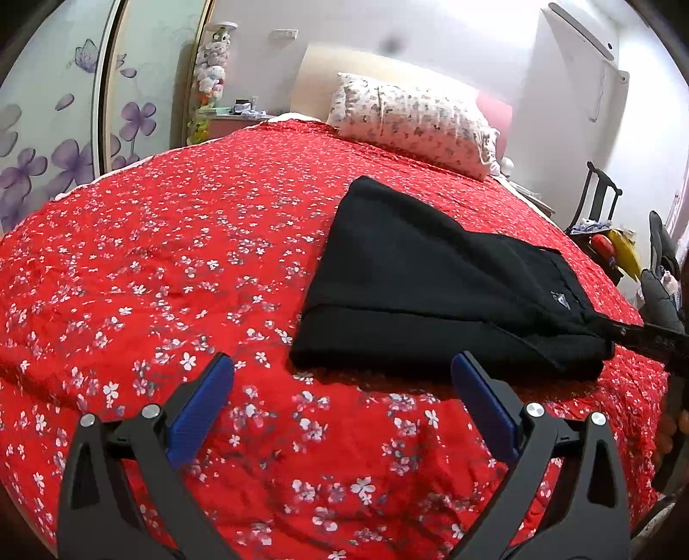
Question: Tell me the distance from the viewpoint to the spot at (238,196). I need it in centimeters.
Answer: Its depth is about 34.2 cm.

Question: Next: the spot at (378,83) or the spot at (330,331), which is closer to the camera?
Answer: Pretty sure it's the spot at (330,331).

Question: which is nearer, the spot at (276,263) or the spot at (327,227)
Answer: The spot at (276,263), it seems.

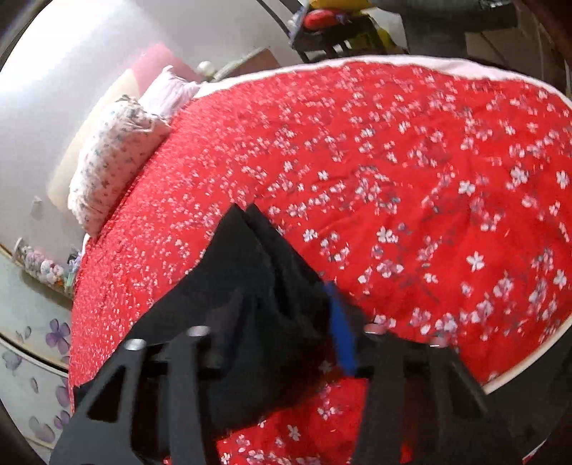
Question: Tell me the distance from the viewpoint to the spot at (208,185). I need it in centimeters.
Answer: Its depth is about 31.0 cm.

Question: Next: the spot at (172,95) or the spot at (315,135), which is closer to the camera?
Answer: Pretty sure it's the spot at (315,135).

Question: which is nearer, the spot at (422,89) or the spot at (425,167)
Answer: The spot at (425,167), it seems.

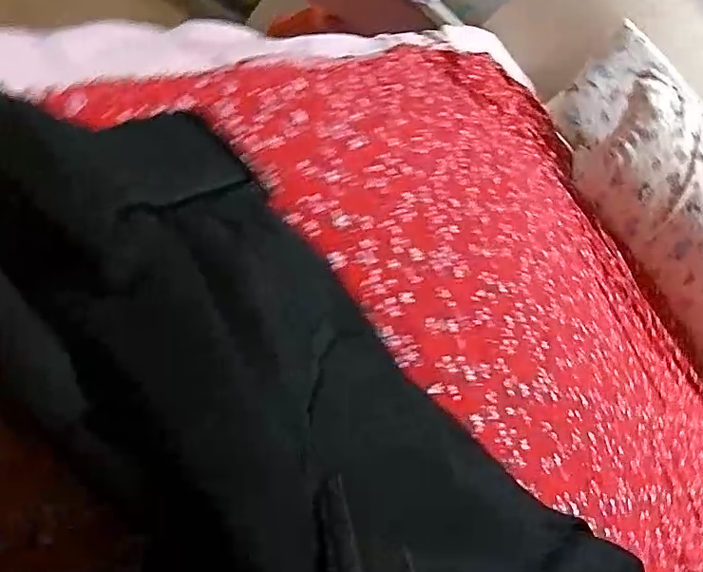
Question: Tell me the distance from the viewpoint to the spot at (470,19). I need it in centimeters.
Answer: Its depth is about 163.5 cm.

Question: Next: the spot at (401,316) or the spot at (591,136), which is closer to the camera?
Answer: Pretty sure it's the spot at (401,316).

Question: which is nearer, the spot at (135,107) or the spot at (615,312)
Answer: The spot at (135,107), it seems.

